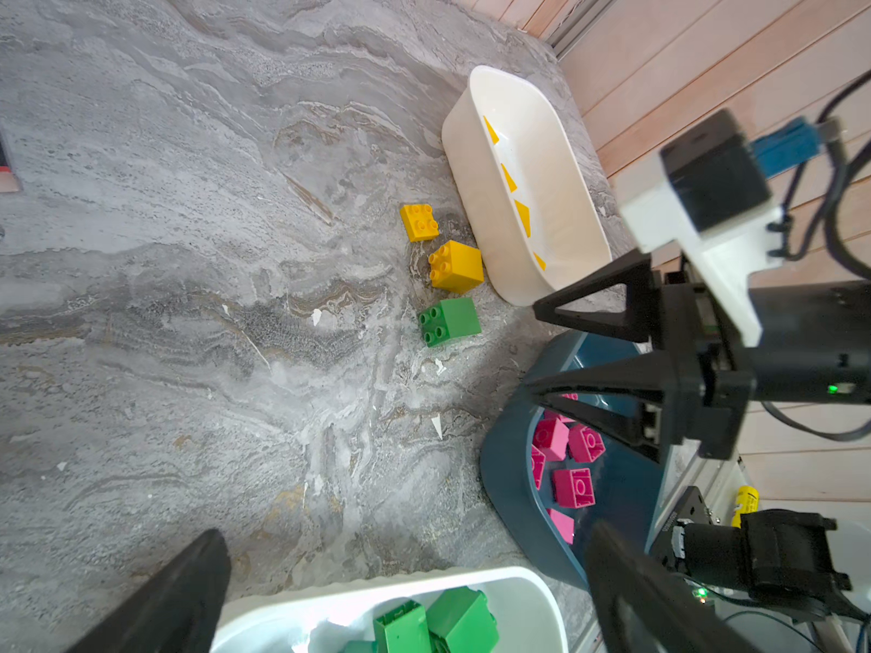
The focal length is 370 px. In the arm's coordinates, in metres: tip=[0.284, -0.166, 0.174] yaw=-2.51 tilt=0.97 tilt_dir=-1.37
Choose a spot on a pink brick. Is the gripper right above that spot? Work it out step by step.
Pink brick: pixel (574, 493)
Spot straight below the gripper: (261, 518)
Error right in the image ~ 0.277 m
Error up in the image ~ 0.010 m
Image right, in the arm's axes = (cos(yaw), sin(yaw)) = (cos(-2.51), sin(-2.51)) = (-0.807, -0.590)
Image up, in the arm's axes = (-sin(yaw), cos(yaw)) = (0.590, -0.807)
Move = error right * image right + error up * image up = 0.277 * (-0.807, -0.590) + 0.010 * (0.590, -0.807) = (-0.218, -0.171) m
New position = tip + move = (0.284, -0.166) + (-0.218, -0.171) = (0.066, -0.337) m
Distance to move = sqrt((-0.218)**2 + (-0.171)**2) = 0.277 m
Lined up (within 0.02 m)? 0.277 >= 0.02, so no
